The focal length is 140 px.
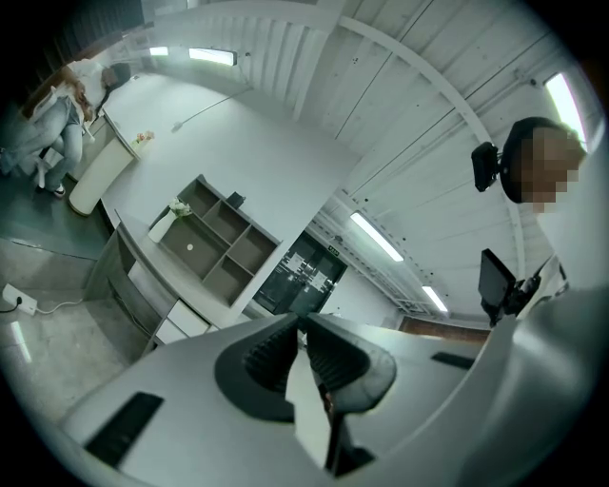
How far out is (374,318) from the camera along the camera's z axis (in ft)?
13.444

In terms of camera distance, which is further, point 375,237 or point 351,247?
point 351,247

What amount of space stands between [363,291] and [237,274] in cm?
412.5

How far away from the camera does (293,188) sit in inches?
51.09

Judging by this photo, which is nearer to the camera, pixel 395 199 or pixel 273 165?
pixel 273 165

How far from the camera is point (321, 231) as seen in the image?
362.1 centimetres

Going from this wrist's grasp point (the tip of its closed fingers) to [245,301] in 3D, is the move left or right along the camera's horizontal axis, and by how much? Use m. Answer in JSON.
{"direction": "left", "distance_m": 0.439}

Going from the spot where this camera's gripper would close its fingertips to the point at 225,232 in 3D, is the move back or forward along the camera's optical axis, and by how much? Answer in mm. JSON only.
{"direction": "forward", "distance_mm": 934}

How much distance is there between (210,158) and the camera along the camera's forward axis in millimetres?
1122

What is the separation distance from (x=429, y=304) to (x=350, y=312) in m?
2.365

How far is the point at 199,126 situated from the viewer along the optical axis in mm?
1137

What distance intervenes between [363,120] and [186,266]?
218.8 cm

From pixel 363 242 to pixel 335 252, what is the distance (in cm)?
101.5

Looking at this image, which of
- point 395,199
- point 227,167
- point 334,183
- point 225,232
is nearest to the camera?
point 225,232

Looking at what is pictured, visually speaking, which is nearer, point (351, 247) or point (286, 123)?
point (286, 123)

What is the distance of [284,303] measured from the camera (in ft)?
11.686

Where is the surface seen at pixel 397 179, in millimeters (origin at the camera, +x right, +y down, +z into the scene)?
(1207, -829, 1571)

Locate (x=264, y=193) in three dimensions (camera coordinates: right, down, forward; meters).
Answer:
(-0.347, -0.441, 1.204)

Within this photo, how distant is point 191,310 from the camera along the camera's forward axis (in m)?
0.544

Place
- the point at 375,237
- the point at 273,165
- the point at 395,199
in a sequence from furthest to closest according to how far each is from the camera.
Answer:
the point at 375,237 > the point at 395,199 > the point at 273,165

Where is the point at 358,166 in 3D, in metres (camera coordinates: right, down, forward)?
(0.762, -1.069, 1.794)

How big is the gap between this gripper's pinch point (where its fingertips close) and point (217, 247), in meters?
1.118

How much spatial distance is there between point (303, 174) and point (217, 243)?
1.021 meters

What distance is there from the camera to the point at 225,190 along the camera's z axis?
1112mm

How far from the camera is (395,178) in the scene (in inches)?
62.20

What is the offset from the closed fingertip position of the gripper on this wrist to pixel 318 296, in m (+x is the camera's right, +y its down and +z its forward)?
(0.405, 1.423, 3.749)

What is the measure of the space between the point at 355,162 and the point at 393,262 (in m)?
2.388
